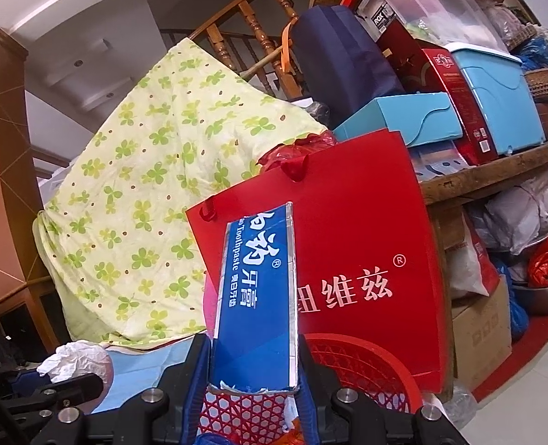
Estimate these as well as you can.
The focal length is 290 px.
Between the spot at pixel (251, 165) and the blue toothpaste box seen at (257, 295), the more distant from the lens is the spot at pixel (251, 165).
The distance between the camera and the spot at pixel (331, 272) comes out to 0.30 m.
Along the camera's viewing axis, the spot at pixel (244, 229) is 0.14 m out.
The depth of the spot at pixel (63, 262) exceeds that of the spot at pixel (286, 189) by 0.77 m.
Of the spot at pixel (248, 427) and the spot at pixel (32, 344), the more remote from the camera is the spot at pixel (32, 344).
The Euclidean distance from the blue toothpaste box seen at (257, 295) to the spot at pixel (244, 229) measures 0.04 m.
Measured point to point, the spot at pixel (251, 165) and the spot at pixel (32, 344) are 1.30 m apart.
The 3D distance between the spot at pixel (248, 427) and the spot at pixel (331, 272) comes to 0.21 m.
